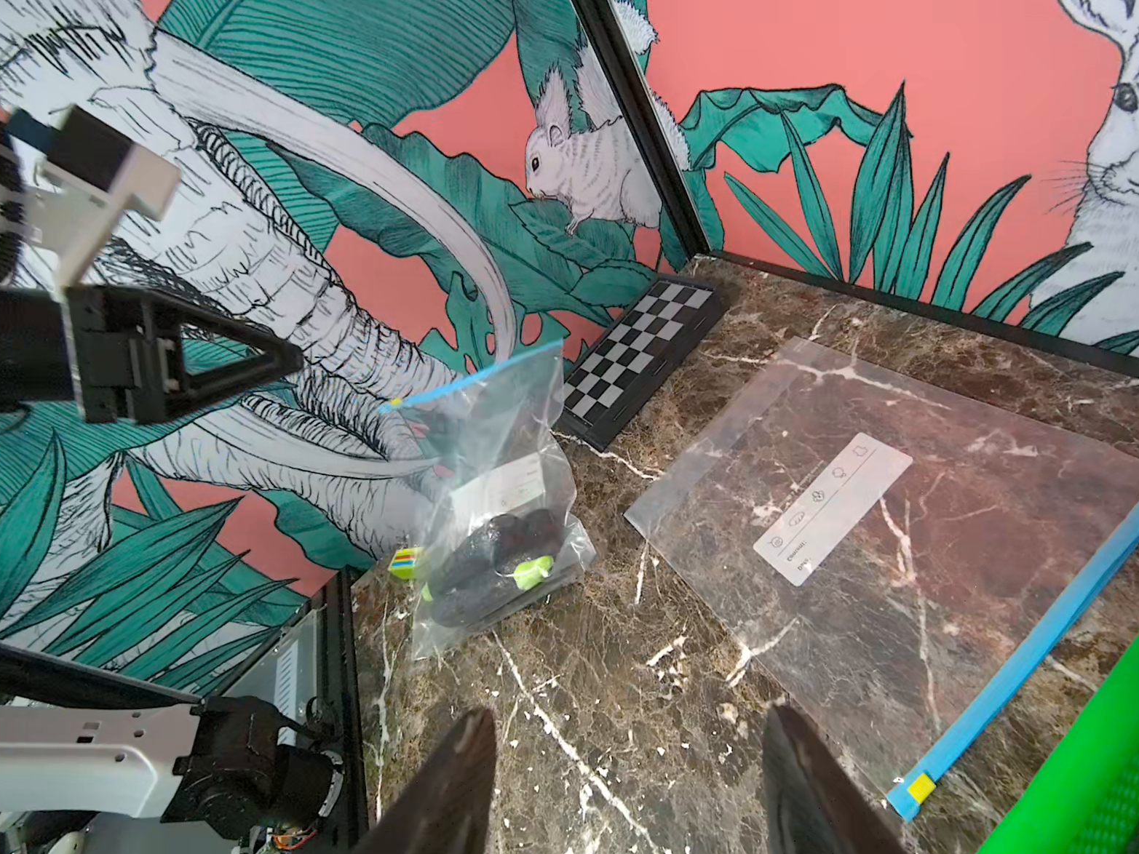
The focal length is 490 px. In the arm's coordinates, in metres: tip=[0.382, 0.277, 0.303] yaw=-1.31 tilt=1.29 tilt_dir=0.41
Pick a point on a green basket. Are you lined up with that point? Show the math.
Green basket: at (1097, 771)
Going straight down, the gripper lands: below the image
Gap right in the image ≈ 0.115 m
Gap up in the image ≈ 0.022 m
Image right, in the arm's axes = (cos(yaw), sin(yaw)) = (cos(-1.31), sin(-1.31)) = (0.258, -0.966)
Image up, in the arm's axes = (-sin(yaw), cos(yaw)) = (0.966, 0.258)
Move = gap right × image right + gap up × image up = 0.115 × (0.258, -0.966) + 0.022 × (0.966, 0.258) = (0.051, -0.105) m
Target = tip + move = (0.382, 0.277) + (0.051, -0.105) = (0.433, 0.172) m
Distance to move = √(0.051² + (-0.105)²) = 0.117 m
Lined up (within 0.02 m)? 0.117 ≥ 0.02, so no
